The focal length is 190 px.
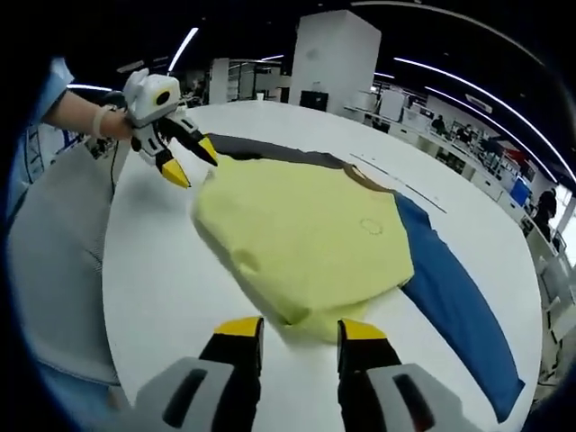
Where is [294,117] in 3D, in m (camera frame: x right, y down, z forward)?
(-0.013, -0.538, 0.798)

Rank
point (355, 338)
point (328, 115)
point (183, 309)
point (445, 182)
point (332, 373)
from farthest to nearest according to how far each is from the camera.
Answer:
1. point (328, 115)
2. point (445, 182)
3. point (183, 309)
4. point (332, 373)
5. point (355, 338)

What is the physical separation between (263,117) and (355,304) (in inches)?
33.32

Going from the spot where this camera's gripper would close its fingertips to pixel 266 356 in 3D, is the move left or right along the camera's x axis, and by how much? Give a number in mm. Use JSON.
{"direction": "left", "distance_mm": 34}

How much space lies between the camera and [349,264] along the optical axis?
0.179 meters

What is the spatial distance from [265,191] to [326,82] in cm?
278.5

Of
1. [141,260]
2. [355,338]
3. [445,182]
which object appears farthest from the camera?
[445,182]

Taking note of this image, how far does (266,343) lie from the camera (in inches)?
4.95

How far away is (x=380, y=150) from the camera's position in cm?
54.7

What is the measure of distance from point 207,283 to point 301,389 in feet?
0.396

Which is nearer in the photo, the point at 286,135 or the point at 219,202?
the point at 219,202

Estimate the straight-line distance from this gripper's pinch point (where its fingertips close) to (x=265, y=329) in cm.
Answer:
4.4

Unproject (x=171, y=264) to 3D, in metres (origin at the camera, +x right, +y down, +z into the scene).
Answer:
(-0.130, 0.036, 0.163)

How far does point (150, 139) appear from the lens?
182 millimetres

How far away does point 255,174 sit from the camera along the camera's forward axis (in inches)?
11.56

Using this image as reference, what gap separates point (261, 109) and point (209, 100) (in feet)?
16.780

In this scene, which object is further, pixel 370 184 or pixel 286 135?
pixel 286 135

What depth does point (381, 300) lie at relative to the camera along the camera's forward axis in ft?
0.538

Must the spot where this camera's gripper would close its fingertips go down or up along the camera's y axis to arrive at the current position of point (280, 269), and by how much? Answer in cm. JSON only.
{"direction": "up", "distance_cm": 2.3}

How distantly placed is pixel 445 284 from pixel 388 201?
0.162m

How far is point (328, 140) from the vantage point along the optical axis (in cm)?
53.3

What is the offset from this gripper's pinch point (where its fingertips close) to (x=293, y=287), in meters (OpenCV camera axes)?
(-0.014, -0.012, 0.008)

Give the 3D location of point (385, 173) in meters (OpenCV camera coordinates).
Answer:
(0.209, -0.134, 0.403)

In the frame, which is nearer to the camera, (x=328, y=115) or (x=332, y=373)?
(x=332, y=373)

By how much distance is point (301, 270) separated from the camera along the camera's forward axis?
15.7 centimetres

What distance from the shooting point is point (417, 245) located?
0.223 metres

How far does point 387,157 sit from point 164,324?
2.078 feet
